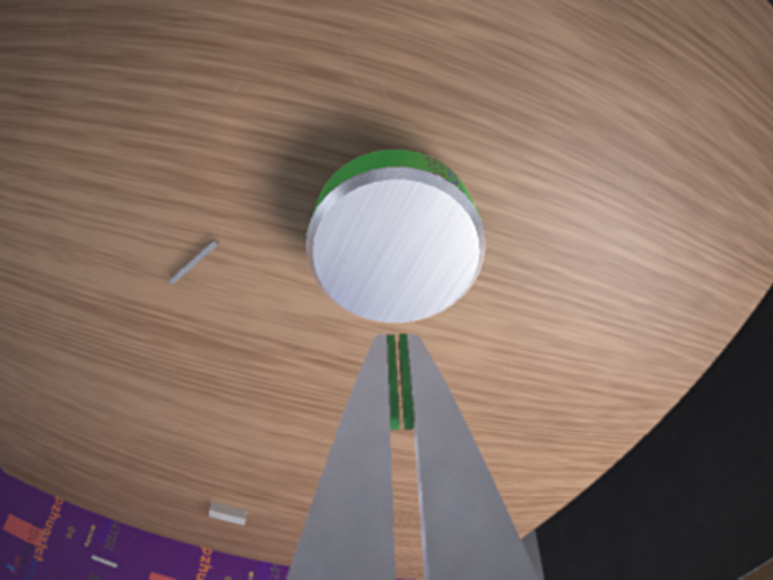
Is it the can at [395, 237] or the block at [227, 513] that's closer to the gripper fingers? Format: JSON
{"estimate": "can"}
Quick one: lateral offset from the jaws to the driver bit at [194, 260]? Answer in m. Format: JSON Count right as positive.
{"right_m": -0.111}
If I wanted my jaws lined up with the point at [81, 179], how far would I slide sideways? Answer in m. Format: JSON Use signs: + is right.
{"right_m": -0.179}
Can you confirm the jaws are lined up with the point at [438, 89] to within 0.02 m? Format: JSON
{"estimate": false}
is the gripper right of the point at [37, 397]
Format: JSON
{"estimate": true}
